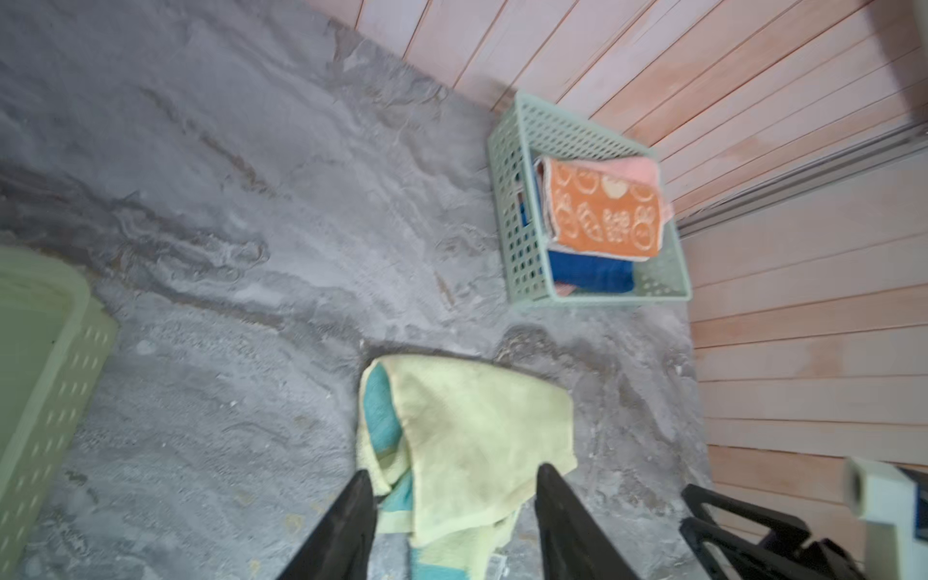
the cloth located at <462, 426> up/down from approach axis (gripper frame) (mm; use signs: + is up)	-180
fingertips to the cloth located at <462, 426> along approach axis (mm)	191
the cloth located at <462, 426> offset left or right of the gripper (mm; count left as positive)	-11
